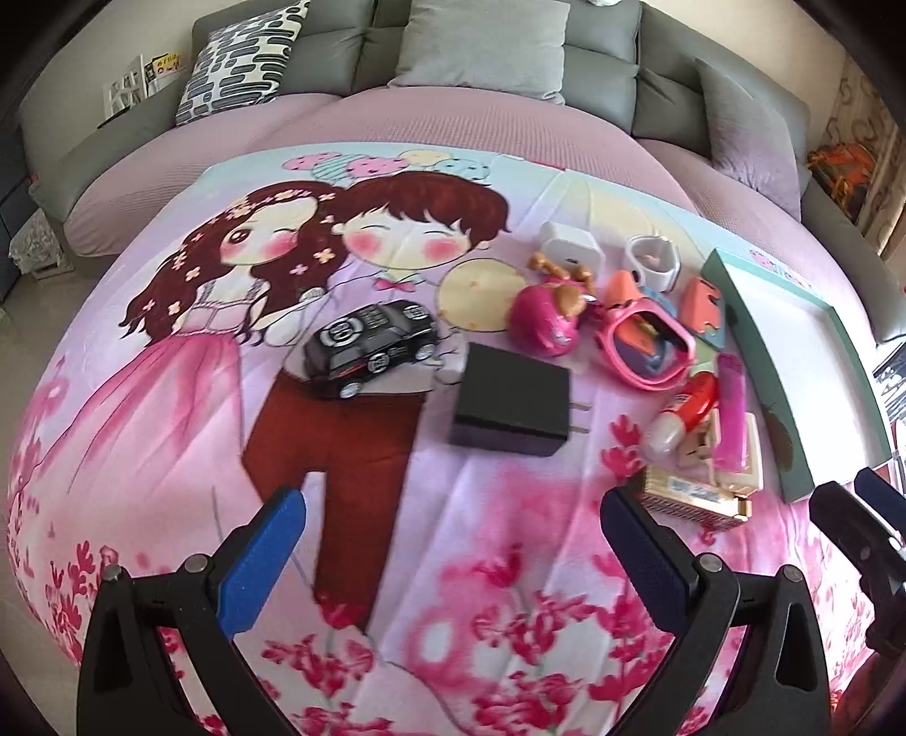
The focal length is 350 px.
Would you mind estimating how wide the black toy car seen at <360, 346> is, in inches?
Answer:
1.3
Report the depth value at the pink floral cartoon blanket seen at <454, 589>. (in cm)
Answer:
12.8
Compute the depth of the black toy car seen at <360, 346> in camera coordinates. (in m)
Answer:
0.157
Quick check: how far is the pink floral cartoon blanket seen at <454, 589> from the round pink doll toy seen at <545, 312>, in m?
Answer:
0.135
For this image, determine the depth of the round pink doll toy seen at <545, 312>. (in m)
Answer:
0.167
